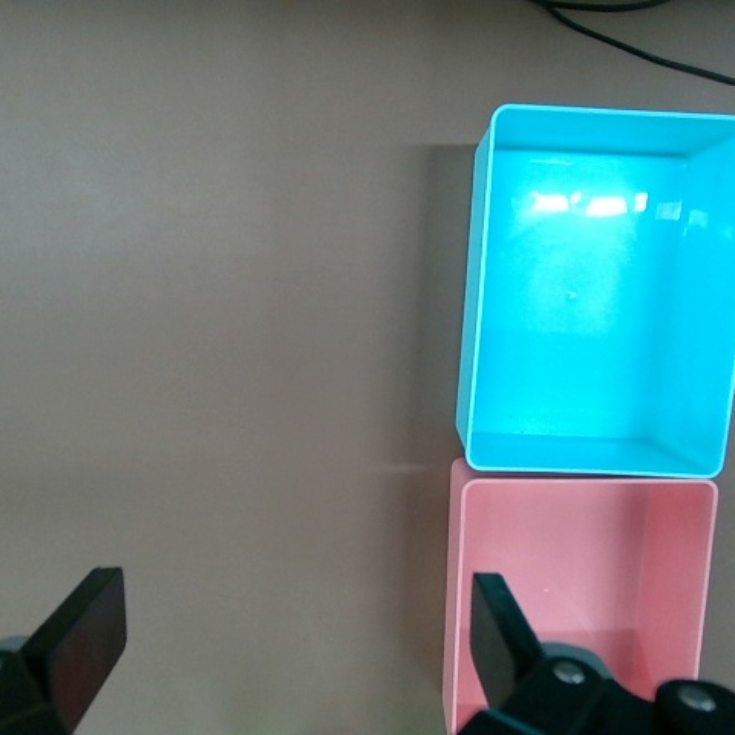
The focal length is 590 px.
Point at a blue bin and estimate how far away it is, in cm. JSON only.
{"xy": [616, 218], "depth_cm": 61.3}
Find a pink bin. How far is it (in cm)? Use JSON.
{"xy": [602, 558], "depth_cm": 66.3}
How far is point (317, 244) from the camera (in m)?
0.612
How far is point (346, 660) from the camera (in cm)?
67.9
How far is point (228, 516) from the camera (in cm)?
65.3
